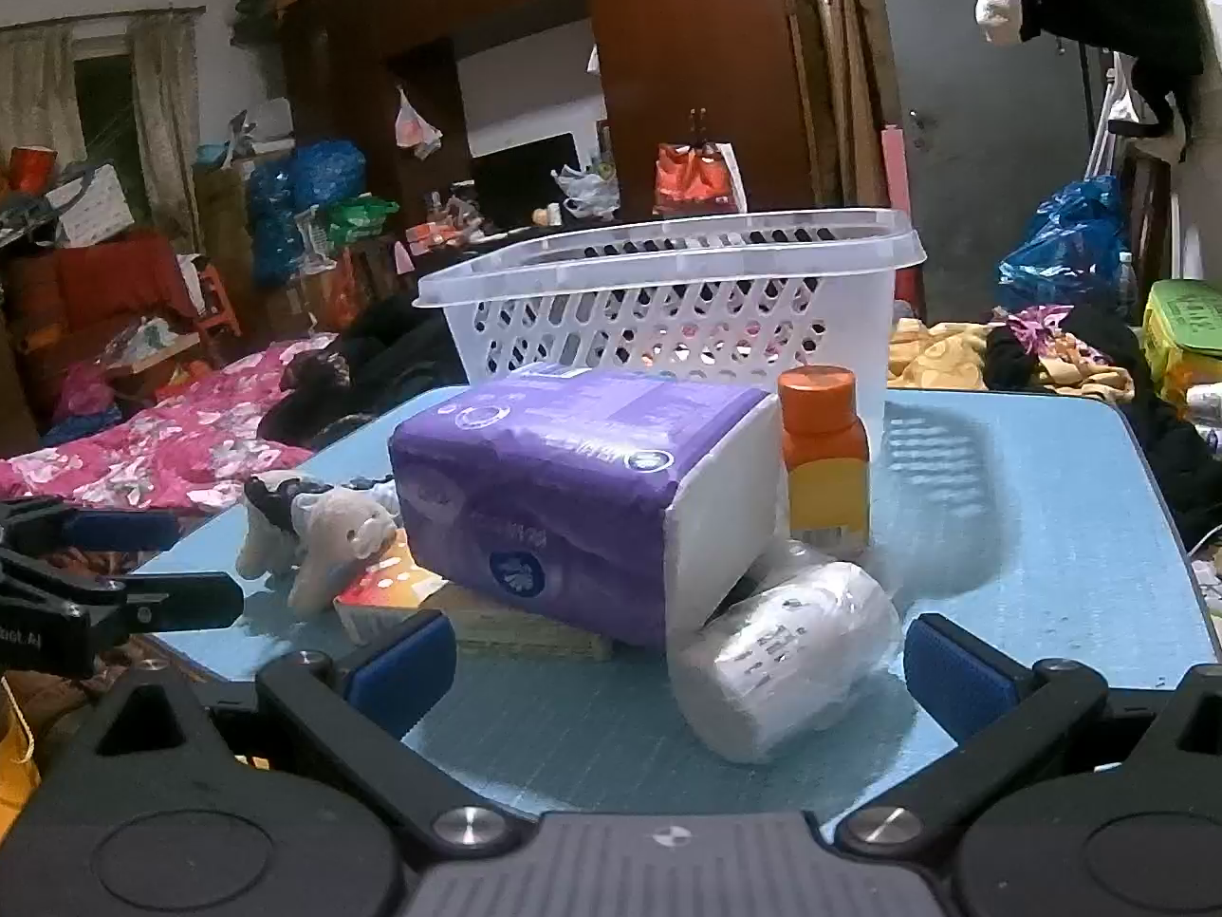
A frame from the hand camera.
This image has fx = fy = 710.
**Question:** If the orange-capped bottle at 824,462 slid steadily rightward across the picture while the purple tissue pack stayed put, would their side-to-side gap shrink at first?
**Answer:** No

**Question:** If the robot pushed the purple tissue pack sideways toward the orange-capped bottle at 824,462, would it push to the right or left, as seen by the camera?
**Answer:** Right

**Question:** Viewed upside down, would the purple tissue pack look lower in the photo than the wrapped paper roll?
**Answer:** Yes

